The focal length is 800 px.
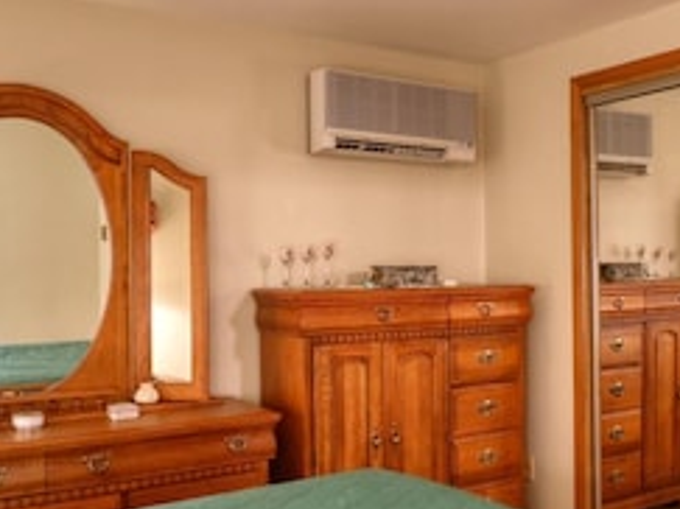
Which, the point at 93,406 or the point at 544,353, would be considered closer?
the point at 93,406

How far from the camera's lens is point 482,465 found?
3620mm

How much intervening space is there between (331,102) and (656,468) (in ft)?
7.19

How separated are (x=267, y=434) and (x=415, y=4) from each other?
1.80m

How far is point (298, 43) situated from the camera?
3.75 meters

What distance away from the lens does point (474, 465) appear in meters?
3.60

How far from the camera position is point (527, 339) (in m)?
3.91

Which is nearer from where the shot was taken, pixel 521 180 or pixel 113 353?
pixel 113 353

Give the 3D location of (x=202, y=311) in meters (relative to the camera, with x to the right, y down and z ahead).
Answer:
(-0.54, 0.24, 3.42)

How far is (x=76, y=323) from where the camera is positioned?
3272 mm

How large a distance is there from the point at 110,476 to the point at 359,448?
1.00 m

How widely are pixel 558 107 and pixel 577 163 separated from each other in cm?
31

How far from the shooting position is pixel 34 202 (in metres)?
3.25

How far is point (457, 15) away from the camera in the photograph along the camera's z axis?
3.38 m

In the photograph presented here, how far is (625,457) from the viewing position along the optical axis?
3533 millimetres

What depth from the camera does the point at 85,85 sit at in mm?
3339

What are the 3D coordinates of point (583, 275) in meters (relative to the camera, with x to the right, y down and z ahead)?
(1.15, 0.10, 3.63)

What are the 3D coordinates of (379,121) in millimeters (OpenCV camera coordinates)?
(203, -602, 3689)

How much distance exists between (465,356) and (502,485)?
0.65 m

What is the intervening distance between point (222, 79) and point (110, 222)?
0.79 m
